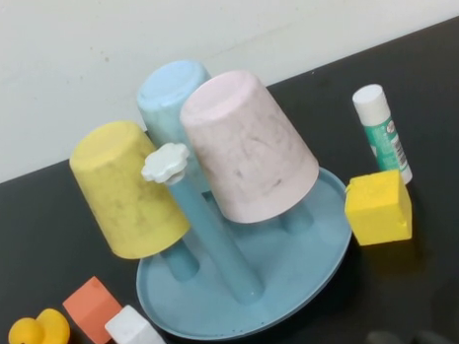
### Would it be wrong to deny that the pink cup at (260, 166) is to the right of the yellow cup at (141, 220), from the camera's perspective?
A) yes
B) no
A

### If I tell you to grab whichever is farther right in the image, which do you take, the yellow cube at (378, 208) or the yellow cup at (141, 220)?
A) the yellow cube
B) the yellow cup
A

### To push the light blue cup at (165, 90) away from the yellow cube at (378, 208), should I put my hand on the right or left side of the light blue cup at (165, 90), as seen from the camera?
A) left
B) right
B

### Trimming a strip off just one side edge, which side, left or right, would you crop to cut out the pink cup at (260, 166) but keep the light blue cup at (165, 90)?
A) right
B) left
A

